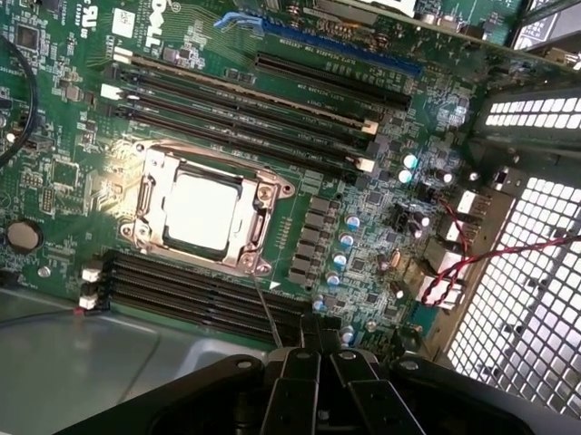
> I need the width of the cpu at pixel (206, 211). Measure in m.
0.042 metres.
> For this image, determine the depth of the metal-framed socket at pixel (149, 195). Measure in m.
0.221 metres.
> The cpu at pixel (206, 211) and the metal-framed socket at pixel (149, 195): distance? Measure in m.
0.037 metres.
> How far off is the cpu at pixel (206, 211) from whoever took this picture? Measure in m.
0.221 metres.
